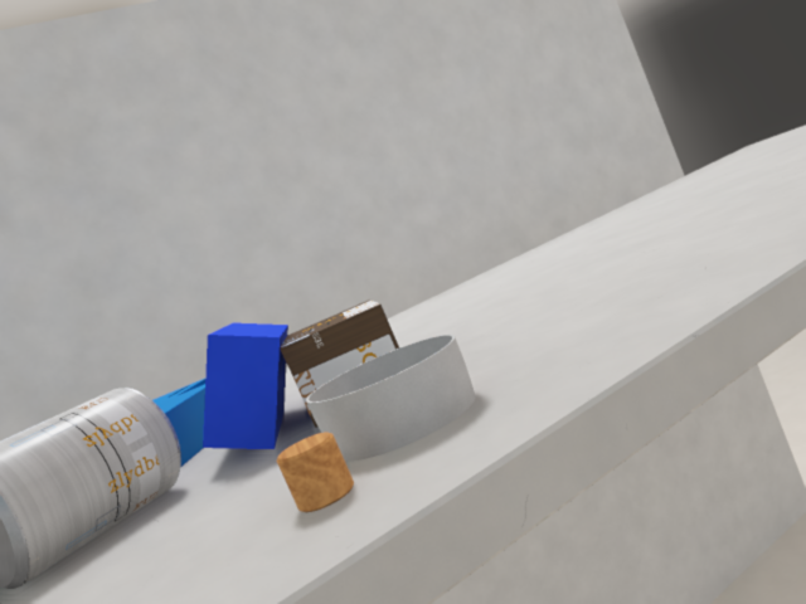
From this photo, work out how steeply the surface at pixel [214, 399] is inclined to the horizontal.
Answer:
90 degrees
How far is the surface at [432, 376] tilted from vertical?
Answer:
2 degrees
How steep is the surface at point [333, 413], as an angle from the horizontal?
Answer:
88 degrees
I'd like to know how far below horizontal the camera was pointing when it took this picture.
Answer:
4 degrees
